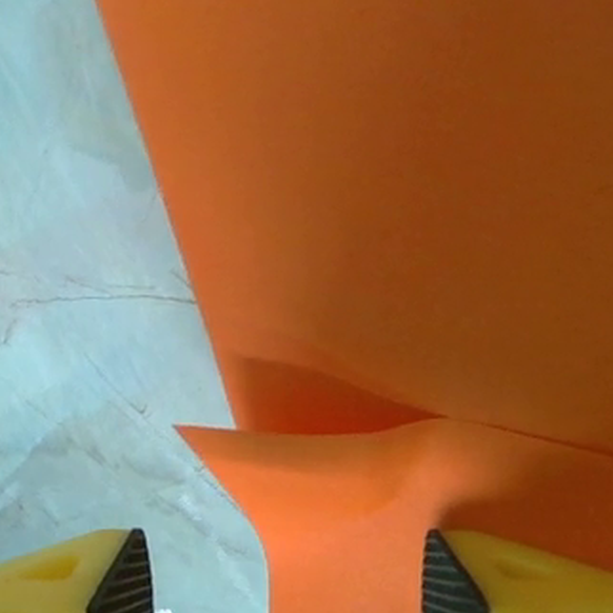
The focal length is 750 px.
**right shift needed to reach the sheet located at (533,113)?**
Yes

